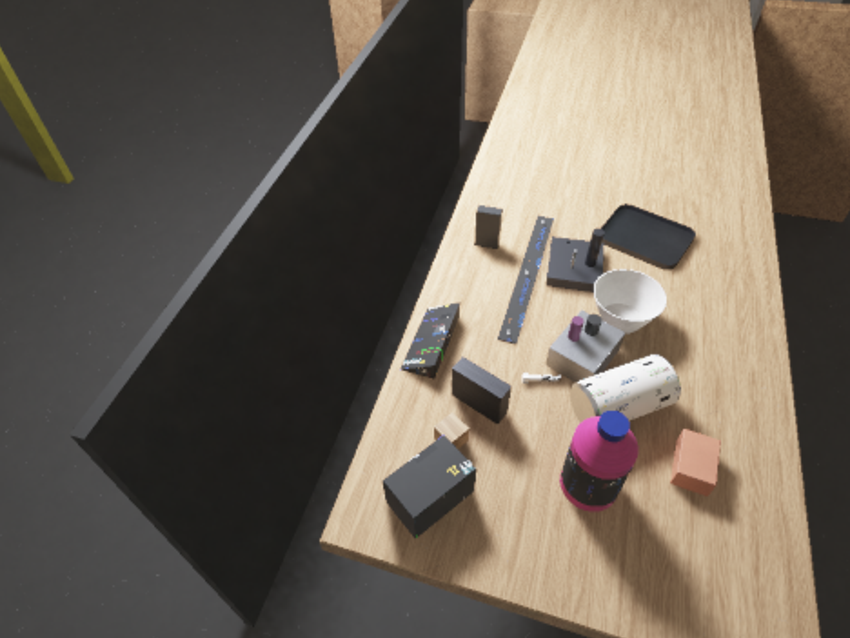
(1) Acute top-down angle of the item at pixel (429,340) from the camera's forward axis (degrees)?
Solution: 20
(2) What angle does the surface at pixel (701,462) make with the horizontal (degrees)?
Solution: 0
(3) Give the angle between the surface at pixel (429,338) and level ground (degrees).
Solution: 32
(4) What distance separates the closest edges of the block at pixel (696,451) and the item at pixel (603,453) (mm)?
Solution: 62
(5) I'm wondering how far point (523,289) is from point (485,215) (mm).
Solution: 133
